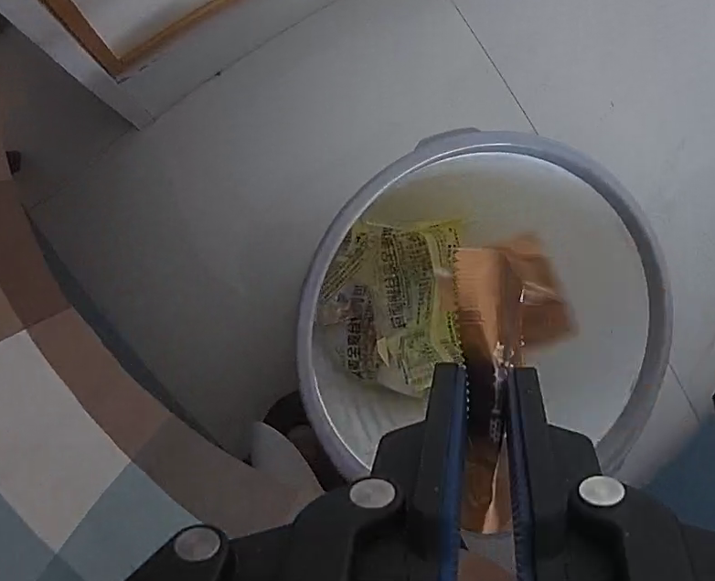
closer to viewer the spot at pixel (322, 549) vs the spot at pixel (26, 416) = The spot at pixel (322, 549).
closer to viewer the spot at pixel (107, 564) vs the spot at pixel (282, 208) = The spot at pixel (107, 564).
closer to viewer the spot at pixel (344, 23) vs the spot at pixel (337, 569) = The spot at pixel (337, 569).
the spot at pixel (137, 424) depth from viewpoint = 21.3 cm.
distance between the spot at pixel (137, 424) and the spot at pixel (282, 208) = 28.8 cm.
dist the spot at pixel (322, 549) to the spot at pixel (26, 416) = 14.5 cm.
